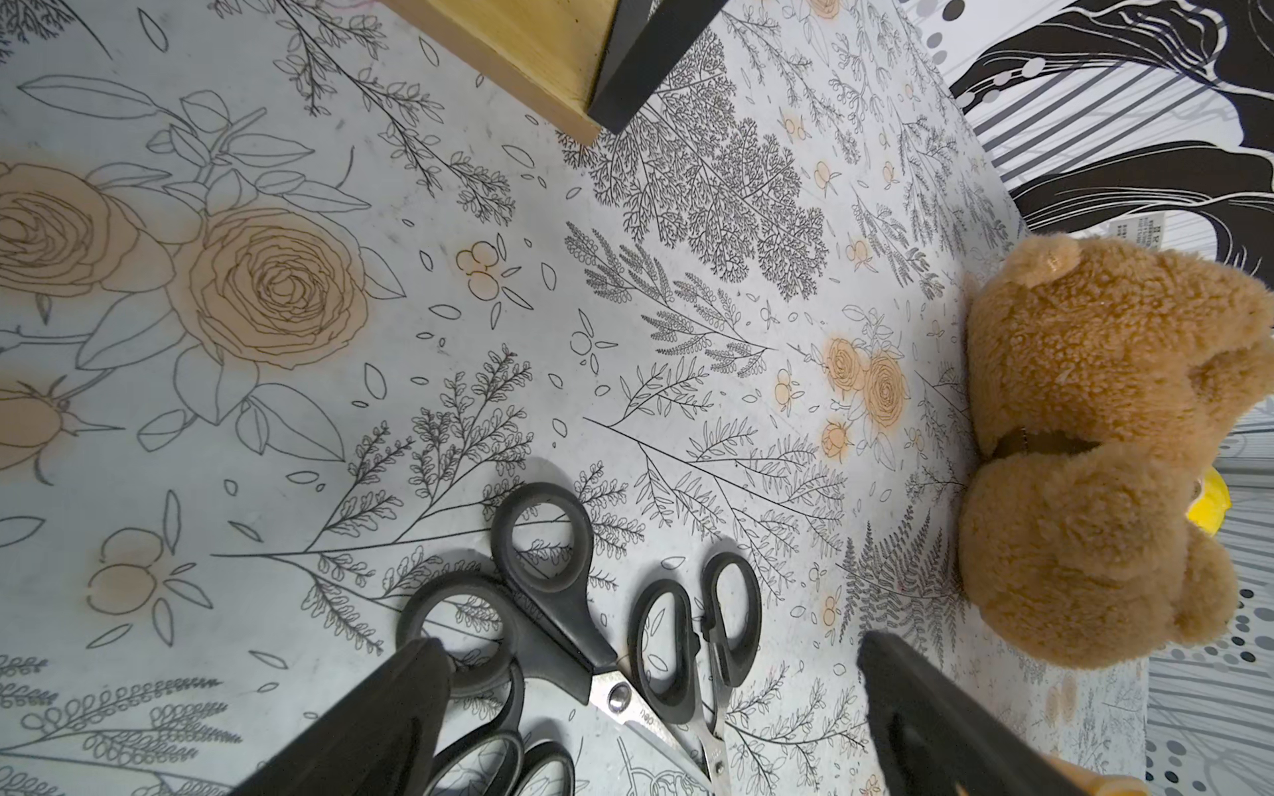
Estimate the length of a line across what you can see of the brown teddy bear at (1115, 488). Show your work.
Real size: about 21.5 cm
Edge pixels: (1108, 664), (1125, 242)
Size in the image = sqrt((1125 - 1108)^2 + (664 - 242)^2) = 422 px
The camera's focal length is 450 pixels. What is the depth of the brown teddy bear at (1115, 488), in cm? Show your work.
Distance = focal length * real size / size in the image = 450 * 21.5 / 422 = 22.9 cm
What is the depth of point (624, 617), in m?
0.166
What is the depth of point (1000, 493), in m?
0.268
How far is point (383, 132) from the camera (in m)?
0.131
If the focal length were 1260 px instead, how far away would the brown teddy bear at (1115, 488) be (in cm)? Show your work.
Distance = focal length * real size / size in the image = 1260 * 21.5 / 422 = 64.2 cm
